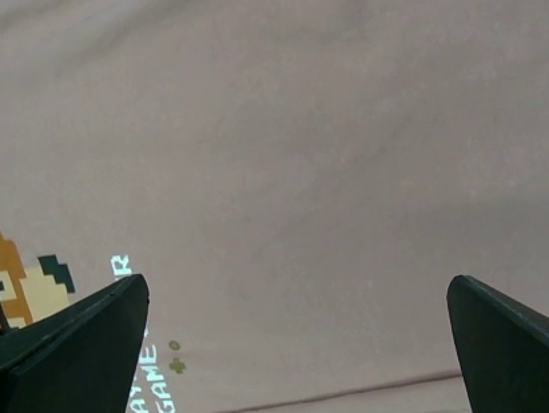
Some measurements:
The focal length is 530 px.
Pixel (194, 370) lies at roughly 13.0 inches from the camera.
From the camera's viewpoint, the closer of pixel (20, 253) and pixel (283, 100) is pixel (283, 100).
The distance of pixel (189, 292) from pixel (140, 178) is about 2.9 inches.
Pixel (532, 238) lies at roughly 10.0 inches from the camera.
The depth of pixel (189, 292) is 12.5 inches.
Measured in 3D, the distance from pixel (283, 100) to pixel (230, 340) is 5.7 inches.
